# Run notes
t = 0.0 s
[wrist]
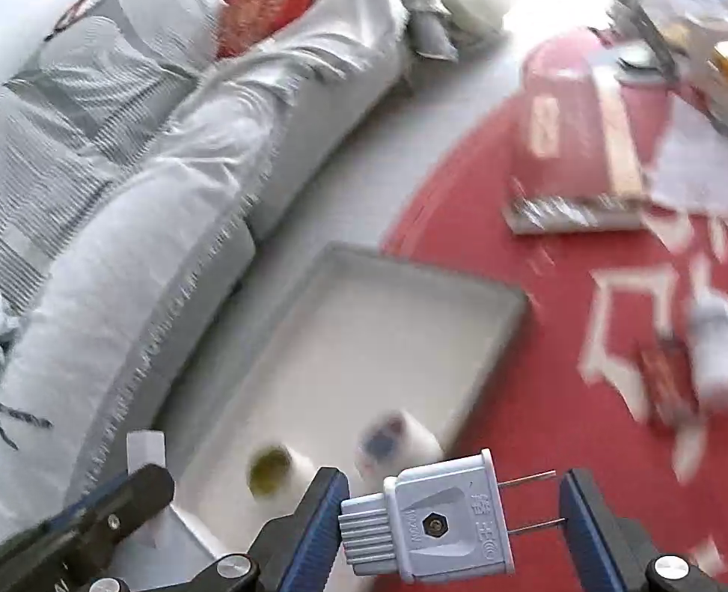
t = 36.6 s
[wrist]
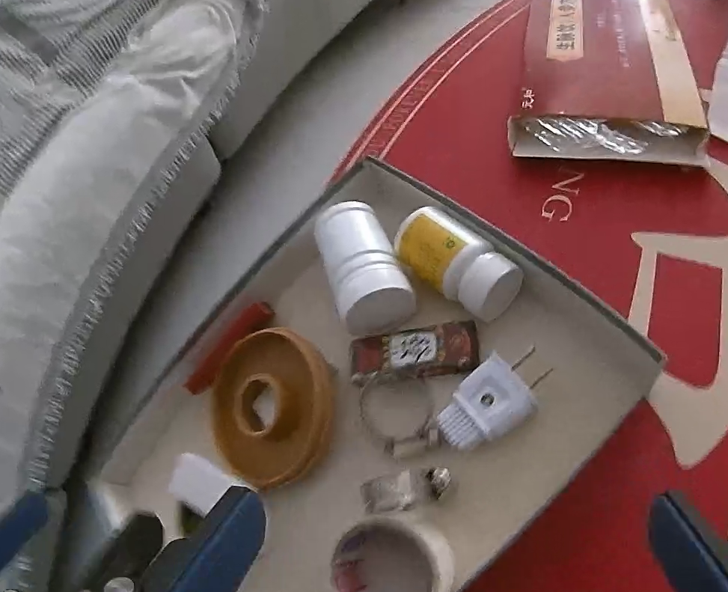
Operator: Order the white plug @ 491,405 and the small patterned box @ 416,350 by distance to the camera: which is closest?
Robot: the white plug
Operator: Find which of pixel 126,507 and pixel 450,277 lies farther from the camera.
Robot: pixel 126,507
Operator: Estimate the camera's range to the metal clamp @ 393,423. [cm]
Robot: approx. 22.1 centimeters
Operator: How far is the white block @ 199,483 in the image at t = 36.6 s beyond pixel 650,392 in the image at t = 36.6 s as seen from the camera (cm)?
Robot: approx. 2.8 centimeters
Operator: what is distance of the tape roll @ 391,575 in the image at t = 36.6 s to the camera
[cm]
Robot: approx. 18.5 centimeters
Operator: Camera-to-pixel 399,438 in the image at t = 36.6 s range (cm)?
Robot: approx. 21.3 centimeters
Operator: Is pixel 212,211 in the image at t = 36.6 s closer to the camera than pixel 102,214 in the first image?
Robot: nope
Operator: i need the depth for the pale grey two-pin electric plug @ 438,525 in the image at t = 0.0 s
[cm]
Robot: approx. 9.8 centimeters
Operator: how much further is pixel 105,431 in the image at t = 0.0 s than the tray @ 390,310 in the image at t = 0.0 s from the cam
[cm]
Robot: approx. 38.1 centimeters
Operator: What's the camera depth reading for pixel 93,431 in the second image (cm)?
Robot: approx. 99.7 centimeters
